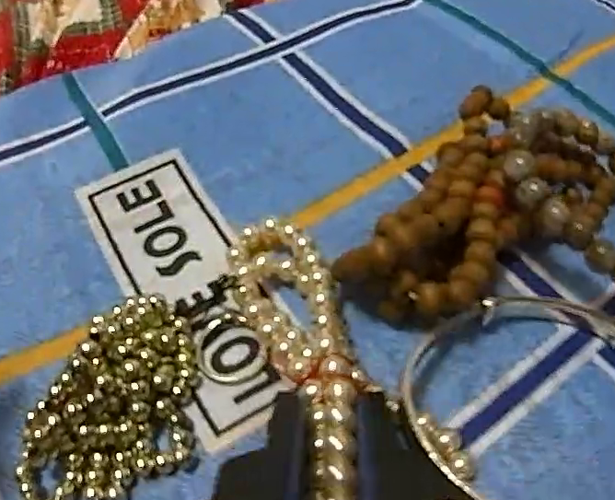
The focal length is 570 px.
farther from viewpoint pixel (464, 463) vs pixel (507, 170) = Pixel (507, 170).
farther from viewpoint pixel (422, 417) vs pixel (227, 155) = Pixel (227, 155).
depth reading for pixel (449, 325) = 135 mm.
pixel (336, 319) camera range = 134 mm.
